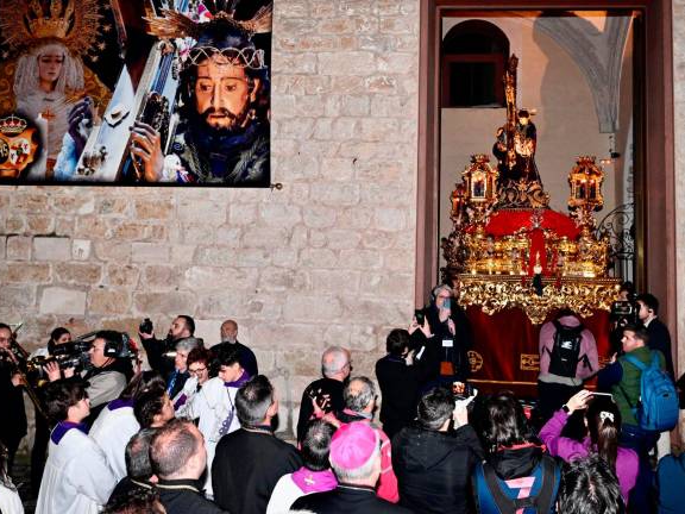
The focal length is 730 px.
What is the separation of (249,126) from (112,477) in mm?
5162

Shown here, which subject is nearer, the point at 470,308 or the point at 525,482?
the point at 525,482

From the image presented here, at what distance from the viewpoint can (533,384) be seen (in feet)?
31.9

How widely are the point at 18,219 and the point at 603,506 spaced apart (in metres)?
7.79

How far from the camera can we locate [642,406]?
4553mm

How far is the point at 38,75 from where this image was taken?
8.69 meters

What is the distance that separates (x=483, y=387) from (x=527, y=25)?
8.92 m

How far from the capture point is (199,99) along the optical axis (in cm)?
846

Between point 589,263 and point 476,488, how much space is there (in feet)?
24.5

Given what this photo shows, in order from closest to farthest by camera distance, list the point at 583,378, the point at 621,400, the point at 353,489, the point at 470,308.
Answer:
the point at 353,489, the point at 621,400, the point at 583,378, the point at 470,308

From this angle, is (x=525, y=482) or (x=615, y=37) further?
(x=615, y=37)

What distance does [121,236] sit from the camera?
27.6 feet

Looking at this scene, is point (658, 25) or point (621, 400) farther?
point (658, 25)

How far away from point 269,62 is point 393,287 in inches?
115

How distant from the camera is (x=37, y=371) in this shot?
7202 mm

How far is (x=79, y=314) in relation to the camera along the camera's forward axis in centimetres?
838

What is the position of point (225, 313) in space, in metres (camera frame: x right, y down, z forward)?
(-1.30, 0.63, 8.17)

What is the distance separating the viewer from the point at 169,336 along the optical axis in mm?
6937

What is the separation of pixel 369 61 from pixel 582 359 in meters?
3.98

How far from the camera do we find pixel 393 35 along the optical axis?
26.9 feet

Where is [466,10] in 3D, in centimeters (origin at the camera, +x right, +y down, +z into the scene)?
(147, -291, 856)

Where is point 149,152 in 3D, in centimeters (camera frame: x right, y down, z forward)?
(-221, -119, 845)

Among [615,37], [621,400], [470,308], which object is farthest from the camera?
[615,37]
